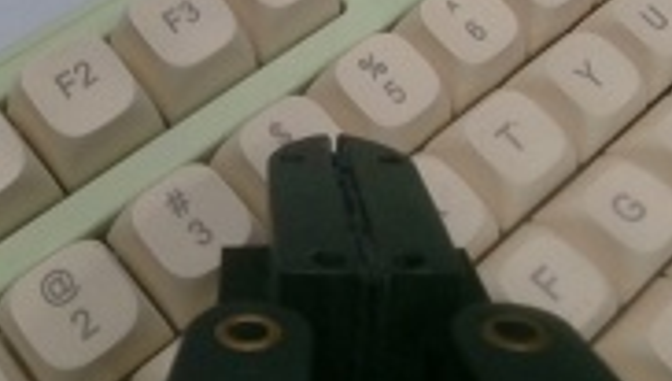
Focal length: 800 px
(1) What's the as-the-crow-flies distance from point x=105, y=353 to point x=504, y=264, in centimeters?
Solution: Around 5.6 cm, point to point.
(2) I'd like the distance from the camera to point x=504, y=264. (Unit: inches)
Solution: About 4.6 in.
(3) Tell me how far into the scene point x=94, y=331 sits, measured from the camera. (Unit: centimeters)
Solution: The camera is 10.0 cm from point x=94, y=331.
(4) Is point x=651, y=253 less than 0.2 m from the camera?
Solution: Yes
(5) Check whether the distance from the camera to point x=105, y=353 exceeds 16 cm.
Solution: No
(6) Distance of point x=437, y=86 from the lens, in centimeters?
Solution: I'd estimate 12.6 cm.
